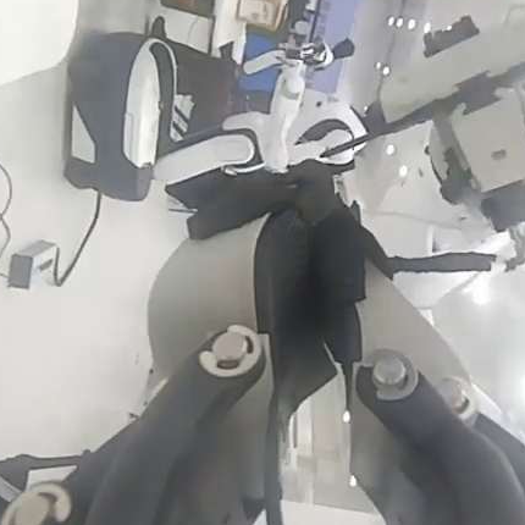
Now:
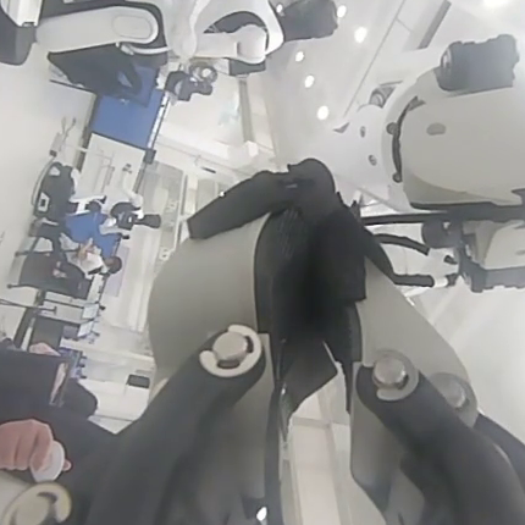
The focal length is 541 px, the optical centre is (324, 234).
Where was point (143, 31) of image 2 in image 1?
[242, 152]
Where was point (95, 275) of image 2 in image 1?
hidden
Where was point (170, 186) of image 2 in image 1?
hidden
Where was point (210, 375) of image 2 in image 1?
on the gripper
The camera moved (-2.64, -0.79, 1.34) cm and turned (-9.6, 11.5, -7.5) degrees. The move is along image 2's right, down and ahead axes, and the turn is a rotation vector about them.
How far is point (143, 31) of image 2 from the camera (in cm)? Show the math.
Same point in image 1: (242, 152)
Lens distortion: small
Corrected for the turn = (242, 152) rotated by (9.6, -11.5, 7.5) degrees = (139, 30)
Disparity in x = 139 − 143 = -4 px, too small to triangulate
Estimated depth ≈ 224.4 cm
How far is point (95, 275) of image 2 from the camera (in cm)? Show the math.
Same point in image 1: hidden, so can't triangulate
Estimated depth ≈ 548.8 cm
